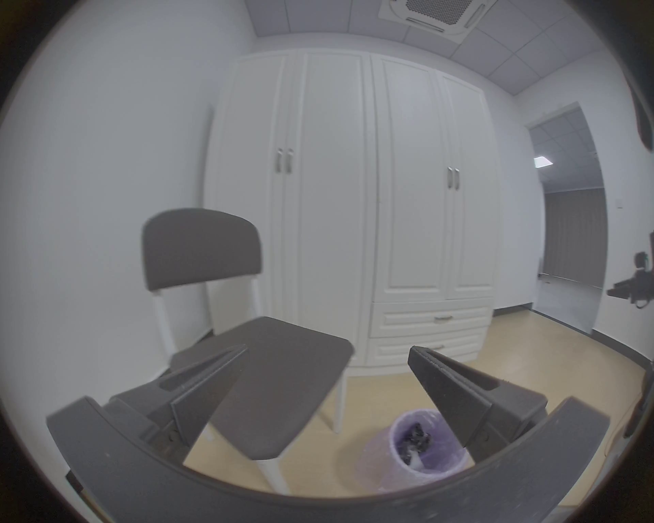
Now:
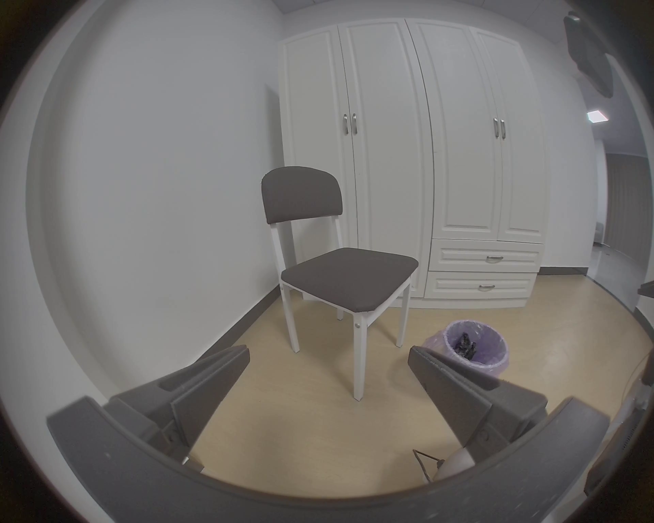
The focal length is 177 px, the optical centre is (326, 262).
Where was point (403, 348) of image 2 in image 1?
[342, 435]
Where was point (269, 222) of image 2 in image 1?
[150, 288]
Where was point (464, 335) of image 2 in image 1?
[416, 425]
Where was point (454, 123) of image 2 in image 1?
[405, 170]
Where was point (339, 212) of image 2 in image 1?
[257, 271]
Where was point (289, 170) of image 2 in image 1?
[188, 215]
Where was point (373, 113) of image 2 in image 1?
[314, 152]
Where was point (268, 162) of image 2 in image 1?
[193, 196]
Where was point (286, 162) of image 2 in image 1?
[207, 200]
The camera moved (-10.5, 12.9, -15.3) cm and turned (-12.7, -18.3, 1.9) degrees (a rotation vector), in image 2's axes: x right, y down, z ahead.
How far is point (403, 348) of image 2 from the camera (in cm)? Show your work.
In image 1: (342, 435)
Lens distortion: too large to triangulate
Depth by eye ≈ 74.3 cm
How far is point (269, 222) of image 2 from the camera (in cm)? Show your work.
In image 1: (150, 288)
Lens distortion: too large to triangulate
Depth by eye ≈ 56.7 cm
